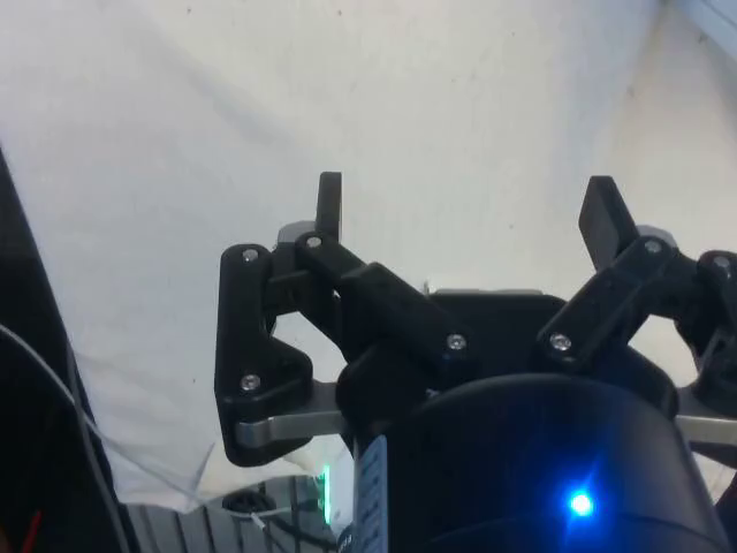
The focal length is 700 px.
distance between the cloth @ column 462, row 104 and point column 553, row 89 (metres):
0.075
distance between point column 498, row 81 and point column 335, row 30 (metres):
0.139
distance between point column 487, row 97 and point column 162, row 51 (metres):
0.265
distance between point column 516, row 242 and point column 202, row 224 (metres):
0.302
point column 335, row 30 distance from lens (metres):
0.552
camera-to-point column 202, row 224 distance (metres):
0.663
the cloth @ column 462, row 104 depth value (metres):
0.592
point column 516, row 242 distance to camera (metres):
0.683
